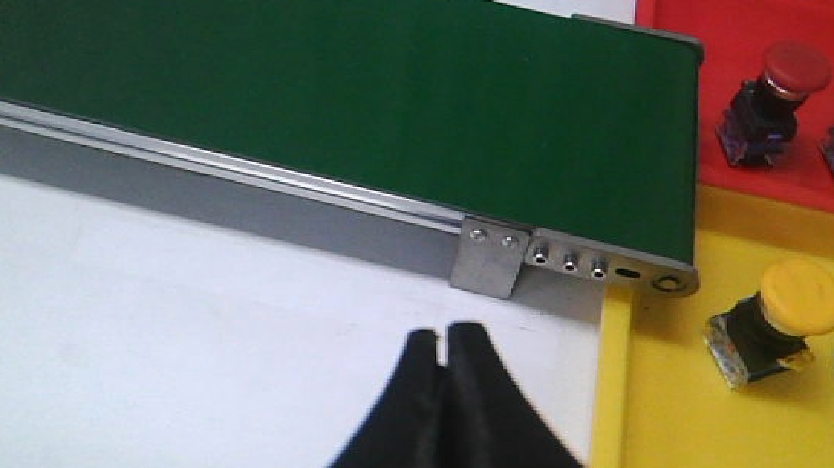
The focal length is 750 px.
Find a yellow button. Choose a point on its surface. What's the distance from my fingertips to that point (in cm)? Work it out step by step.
Where the fingertips would meet: at (459, 386), depth ≈ 11.7 cm
Yellow button: at (801, 295), depth ≈ 33.7 cm
Forward = object depth - fingertip depth = 33.7 - 11.7 = 22.0 cm
Right of the fingertips ≈ 15.7 cm
Down from the fingertips ≈ 2.0 cm
Straight-line distance = √(forward² + right² + down²) = √(22.0² + 15.7² + 2.0²) = 27.1 cm
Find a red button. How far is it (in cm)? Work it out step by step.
Location: (798, 66)
Edge pixels: (765, 68), (830, 68)
Size in pixels = 830 - 765 = 65 px
Real size ≈ 3.4 cm
Distance from the camera = focal length × real size / size in pixels = 750 × 3.4 / 65 = 39.2 cm
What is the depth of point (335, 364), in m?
0.38
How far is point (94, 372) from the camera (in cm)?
36.4
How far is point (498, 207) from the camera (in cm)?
35.8
